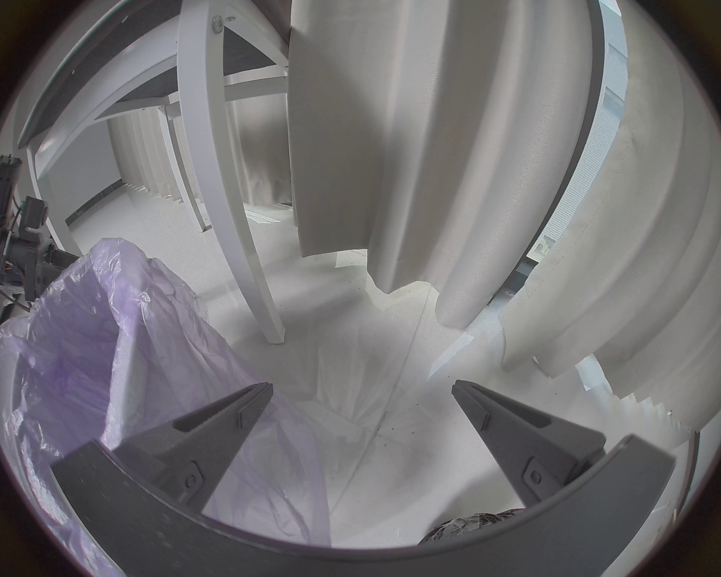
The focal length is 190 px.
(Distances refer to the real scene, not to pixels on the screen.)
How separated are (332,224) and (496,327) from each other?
1.303 feet

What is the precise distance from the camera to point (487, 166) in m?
0.184

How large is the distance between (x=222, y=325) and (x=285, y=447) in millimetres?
224

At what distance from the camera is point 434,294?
1.338ft

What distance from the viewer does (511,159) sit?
0.143m

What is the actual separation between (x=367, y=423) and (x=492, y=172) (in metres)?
0.350

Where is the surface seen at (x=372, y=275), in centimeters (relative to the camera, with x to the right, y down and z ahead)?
(2.3, -2.4, 37.6)

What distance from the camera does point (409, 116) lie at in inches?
6.98

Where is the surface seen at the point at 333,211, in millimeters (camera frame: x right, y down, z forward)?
(-49, -141, 343)

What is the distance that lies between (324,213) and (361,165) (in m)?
0.108

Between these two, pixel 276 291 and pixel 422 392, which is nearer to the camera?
pixel 422 392

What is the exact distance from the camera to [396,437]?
0.220 m

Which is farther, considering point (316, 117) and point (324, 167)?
point (324, 167)

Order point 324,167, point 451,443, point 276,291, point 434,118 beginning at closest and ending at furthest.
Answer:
1. point 434,118
2. point 451,443
3. point 324,167
4. point 276,291

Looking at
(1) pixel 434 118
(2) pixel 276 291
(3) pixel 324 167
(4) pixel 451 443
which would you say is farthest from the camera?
(2) pixel 276 291

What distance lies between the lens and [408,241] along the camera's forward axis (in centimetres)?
27.9

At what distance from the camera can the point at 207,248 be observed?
0.437 metres

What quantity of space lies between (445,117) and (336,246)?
0.299 meters

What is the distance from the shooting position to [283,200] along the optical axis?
530mm

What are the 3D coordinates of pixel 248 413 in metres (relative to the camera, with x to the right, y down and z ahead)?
(-0.048, 0.054, 0.068)

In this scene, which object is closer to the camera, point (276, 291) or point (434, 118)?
point (434, 118)

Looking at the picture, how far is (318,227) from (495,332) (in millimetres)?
414

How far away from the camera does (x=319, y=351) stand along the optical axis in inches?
11.73
